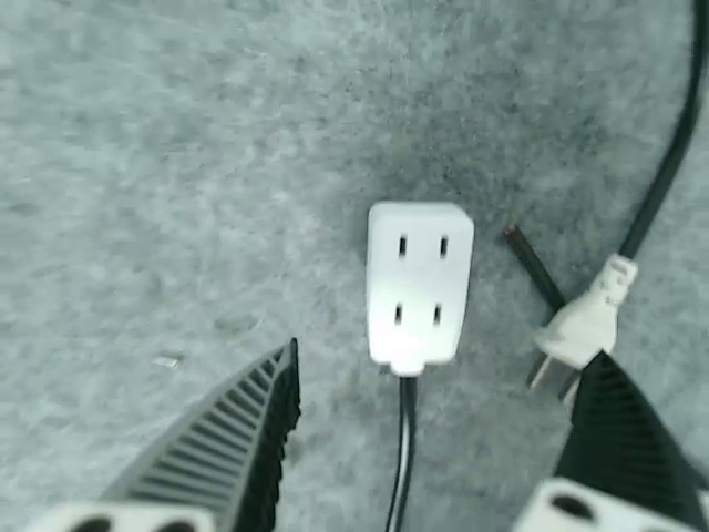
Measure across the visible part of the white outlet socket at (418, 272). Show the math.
True size ≈ 4.6 cm
Edge pixels: (414, 374), (421, 203)
Size in the image = √((421 − 414)² + (374 − 203)²) = 171 px
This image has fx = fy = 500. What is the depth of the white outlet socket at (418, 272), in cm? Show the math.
Depth = focal length × true size ÷ size in the image = 500 × 4.6 ÷ 171 = 13.5 cm
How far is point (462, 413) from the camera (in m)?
0.17
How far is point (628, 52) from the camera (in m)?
0.14
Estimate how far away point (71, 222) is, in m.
0.15
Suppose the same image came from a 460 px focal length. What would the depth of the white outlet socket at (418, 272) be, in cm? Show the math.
Depth = focal length × true size ÷ size in the image = 460 × 4.6 ÷ 171 = 12.4 cm
